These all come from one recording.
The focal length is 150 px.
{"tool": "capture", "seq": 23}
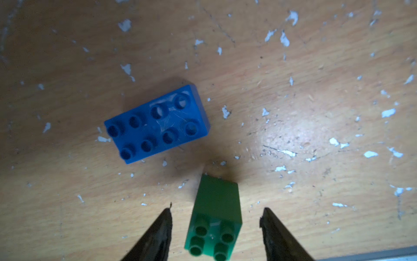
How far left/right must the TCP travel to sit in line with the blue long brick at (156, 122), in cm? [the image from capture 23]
3.5 centimetres to the left.
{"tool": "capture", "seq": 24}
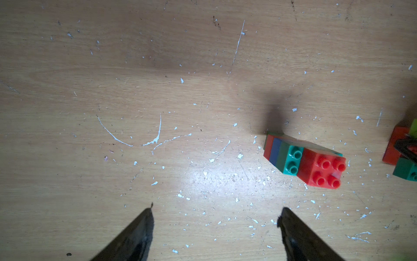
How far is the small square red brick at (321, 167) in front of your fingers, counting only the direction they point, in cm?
4.6 centimetres.
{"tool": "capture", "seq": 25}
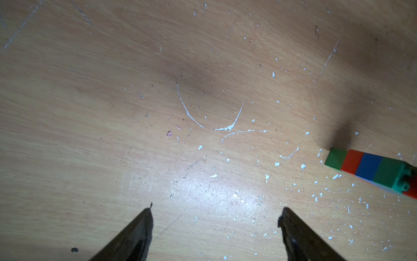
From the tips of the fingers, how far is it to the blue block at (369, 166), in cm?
22.2 centimetres.
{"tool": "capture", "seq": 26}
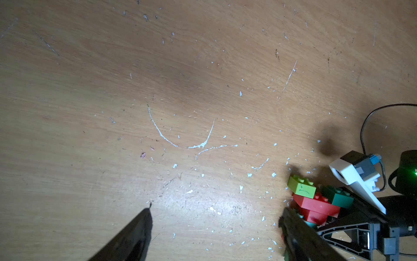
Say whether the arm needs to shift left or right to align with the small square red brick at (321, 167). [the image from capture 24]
Right.
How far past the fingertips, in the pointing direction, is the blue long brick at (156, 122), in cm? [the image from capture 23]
2.3 centimetres.
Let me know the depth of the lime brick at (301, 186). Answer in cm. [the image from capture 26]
25.5 centimetres.
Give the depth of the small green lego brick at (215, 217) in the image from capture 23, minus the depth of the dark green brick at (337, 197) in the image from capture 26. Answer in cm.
-17.1 centimetres.
